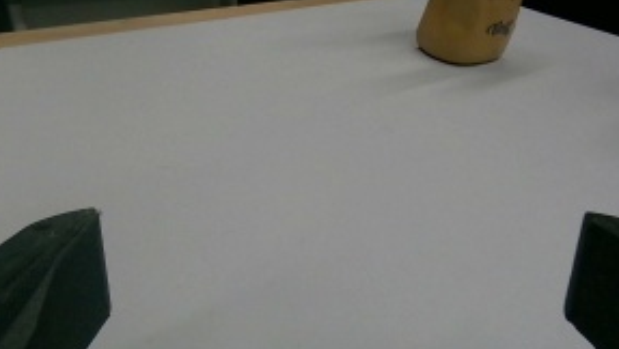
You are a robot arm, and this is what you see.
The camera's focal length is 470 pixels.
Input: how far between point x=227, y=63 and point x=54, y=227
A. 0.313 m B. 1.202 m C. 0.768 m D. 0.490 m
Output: A. 0.313 m
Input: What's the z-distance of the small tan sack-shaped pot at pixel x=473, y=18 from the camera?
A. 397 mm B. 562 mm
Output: A. 397 mm
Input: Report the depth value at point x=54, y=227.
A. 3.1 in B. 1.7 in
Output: A. 3.1 in
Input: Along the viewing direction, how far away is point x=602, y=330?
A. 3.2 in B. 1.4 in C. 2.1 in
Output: A. 3.2 in
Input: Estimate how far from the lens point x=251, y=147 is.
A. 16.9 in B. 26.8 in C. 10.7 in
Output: C. 10.7 in
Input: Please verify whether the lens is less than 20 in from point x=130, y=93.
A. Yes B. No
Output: A. Yes
